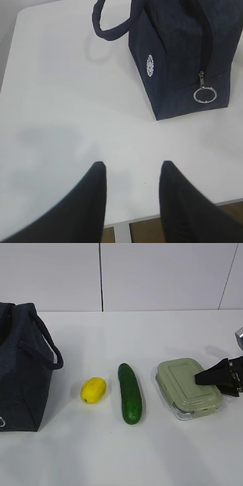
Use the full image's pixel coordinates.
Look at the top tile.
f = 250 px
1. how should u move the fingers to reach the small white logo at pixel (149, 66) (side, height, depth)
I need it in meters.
About 0.032 m right, 0.001 m up and 0.314 m forward.
